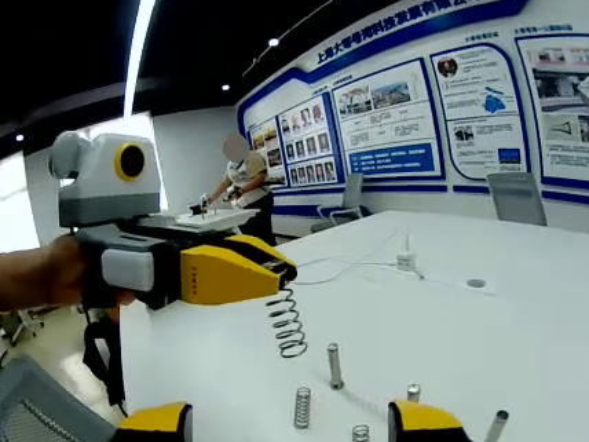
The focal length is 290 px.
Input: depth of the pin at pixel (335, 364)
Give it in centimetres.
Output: roughly 28.2 centimetres
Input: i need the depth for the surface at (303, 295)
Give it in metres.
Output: roughly 0.565 metres
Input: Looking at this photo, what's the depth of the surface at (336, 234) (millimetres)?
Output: roughly 1033 millimetres
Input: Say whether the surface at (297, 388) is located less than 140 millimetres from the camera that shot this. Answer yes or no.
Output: no
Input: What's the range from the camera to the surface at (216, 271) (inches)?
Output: roughly 5.1 inches
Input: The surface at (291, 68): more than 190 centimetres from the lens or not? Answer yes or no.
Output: yes
